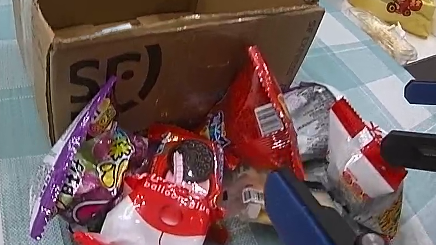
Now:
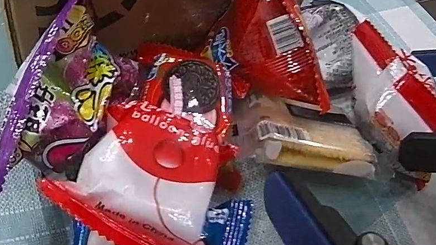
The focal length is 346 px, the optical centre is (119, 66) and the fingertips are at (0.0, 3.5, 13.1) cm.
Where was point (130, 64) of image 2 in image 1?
[142, 141]
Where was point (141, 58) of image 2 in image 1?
[151, 135]
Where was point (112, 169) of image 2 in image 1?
[128, 224]
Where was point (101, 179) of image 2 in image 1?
[119, 232]
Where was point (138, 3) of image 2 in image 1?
[151, 94]
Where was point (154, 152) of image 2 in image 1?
[159, 213]
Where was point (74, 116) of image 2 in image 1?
[99, 183]
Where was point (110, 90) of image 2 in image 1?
[127, 164]
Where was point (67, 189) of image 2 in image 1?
[94, 238]
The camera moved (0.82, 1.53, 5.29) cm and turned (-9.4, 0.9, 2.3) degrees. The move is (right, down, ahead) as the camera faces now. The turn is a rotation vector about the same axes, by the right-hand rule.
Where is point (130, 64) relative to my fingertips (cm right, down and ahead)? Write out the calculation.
In image 1: (142, 141)
Lens distortion: too large to triangulate
Depth by eye: about 21.5 cm
Right of the camera = (x - centre x) * depth / focal length = (130 - 119) * 21.5 / 346 = 0.7 cm
Down from the camera = (y - centre y) * depth / focal length = (64 - 66) * 21.5 / 346 = -0.1 cm
Offset = (right, down, depth) - fingertips = (0.7, -0.1, 21.5) - (0.0, 3.5, 13.1) = (0.7, -3.6, 8.4) cm
Between the fingers? no
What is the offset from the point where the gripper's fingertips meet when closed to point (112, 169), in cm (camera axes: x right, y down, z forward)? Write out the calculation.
In image 1: (128, 224)
Lens distortion: too large to triangulate
Depth by eye: about 14.3 cm
Right of the camera = (x - centre x) * depth / focal length = (112 - 119) * 14.3 / 346 = -0.3 cm
Down from the camera = (y - centre y) * depth / focal length = (169 - 66) * 14.3 / 346 = 4.3 cm
Offset = (right, down, depth) - fingertips = (-0.3, 4.3, 14.3) - (0.0, 3.5, 13.1) = (-0.3, 0.8, 1.2) cm
Between the fingers? maybe
